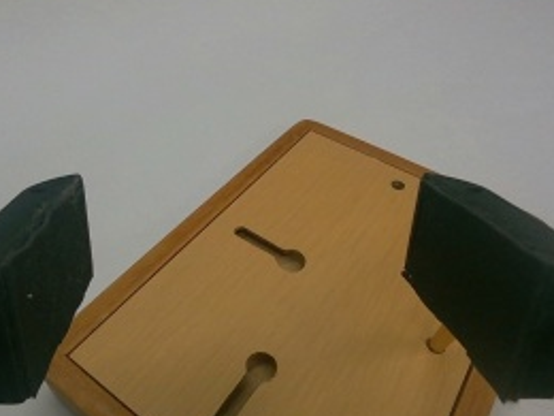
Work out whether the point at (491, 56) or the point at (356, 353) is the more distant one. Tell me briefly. The point at (491, 56) is the more distant one.
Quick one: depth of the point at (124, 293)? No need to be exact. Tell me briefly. Its depth is about 171 millimetres.
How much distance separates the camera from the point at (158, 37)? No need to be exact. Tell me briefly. Roughly 360 millimetres from the viewpoint.
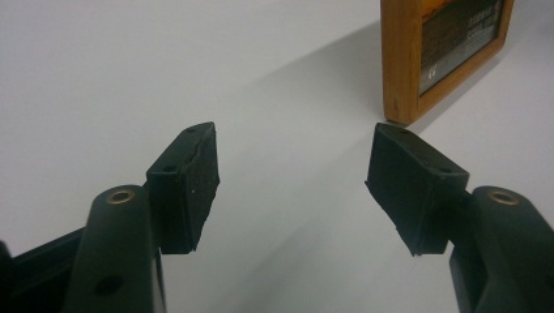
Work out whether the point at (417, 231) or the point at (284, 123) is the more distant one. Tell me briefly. The point at (284, 123) is the more distant one.
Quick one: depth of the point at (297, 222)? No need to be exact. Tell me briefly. Its depth is about 160 millimetres.
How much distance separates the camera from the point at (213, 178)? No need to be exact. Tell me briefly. Roughly 105 millimetres from the viewpoint.
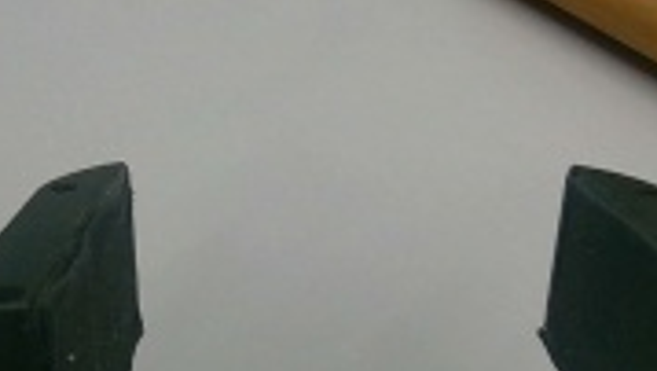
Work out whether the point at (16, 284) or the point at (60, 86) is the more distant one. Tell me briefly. The point at (60, 86) is the more distant one.
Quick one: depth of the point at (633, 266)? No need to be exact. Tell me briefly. Its depth is about 89 millimetres.
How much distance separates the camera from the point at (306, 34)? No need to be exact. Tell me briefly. Roughly 237 millimetres from the viewpoint.
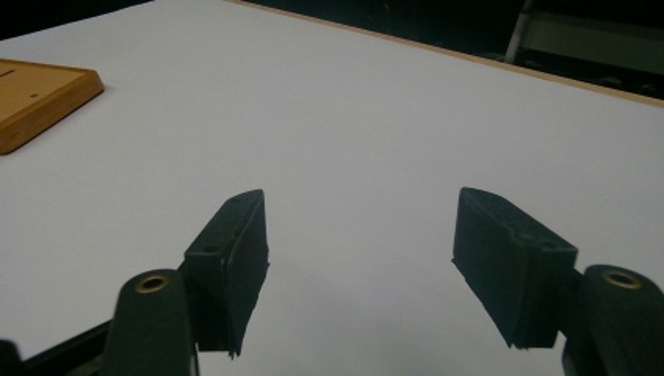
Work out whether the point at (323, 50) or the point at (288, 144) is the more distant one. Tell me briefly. The point at (323, 50) is the more distant one.
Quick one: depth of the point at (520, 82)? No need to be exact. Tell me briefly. Its depth is about 383 millimetres.
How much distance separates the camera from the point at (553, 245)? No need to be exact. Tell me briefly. Roughly 70 millimetres from the viewpoint.
